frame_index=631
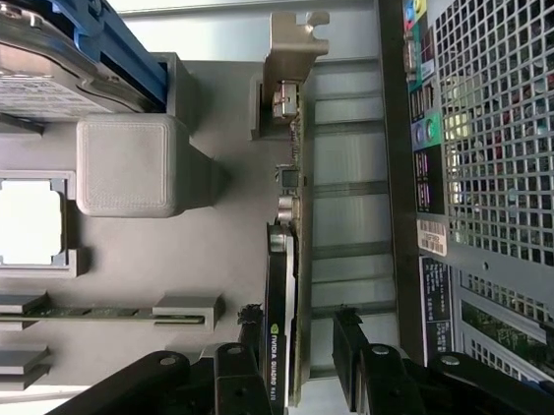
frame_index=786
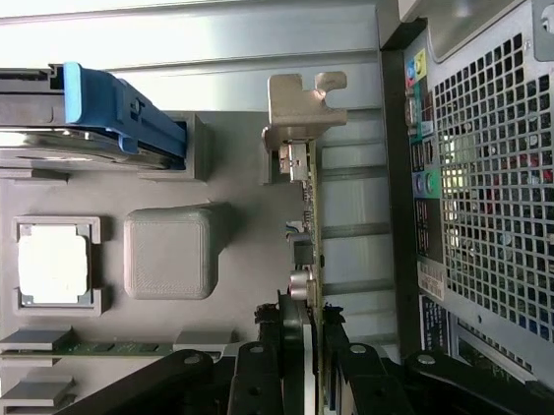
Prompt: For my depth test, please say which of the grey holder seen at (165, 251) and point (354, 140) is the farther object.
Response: point (354, 140)

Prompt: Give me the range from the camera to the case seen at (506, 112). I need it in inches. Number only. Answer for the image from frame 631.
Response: 6

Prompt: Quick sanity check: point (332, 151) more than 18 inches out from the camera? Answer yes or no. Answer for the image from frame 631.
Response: no

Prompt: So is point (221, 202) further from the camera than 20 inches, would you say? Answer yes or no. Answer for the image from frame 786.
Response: no

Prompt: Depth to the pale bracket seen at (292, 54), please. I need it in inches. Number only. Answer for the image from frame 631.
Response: 5

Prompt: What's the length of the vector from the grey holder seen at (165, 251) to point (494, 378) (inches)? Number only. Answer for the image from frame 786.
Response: 4

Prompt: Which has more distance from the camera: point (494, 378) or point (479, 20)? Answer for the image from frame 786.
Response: point (479, 20)

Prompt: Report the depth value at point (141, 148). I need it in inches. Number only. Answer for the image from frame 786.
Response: 6

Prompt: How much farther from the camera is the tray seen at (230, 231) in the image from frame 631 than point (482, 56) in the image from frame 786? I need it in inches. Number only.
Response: 3

